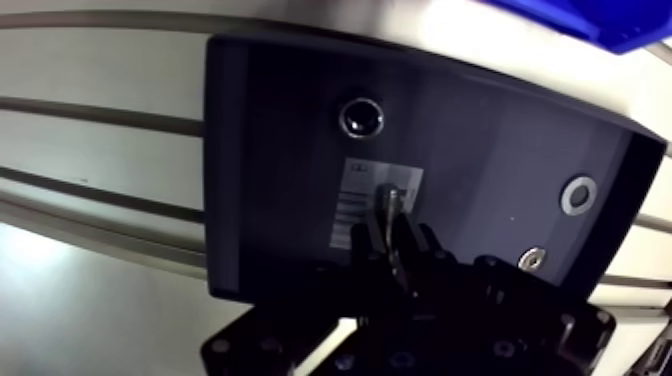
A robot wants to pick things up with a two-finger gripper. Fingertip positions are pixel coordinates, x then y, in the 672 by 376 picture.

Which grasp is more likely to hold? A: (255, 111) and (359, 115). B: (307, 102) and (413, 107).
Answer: B

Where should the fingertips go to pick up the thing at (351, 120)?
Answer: [[314, 113], [406, 112]]

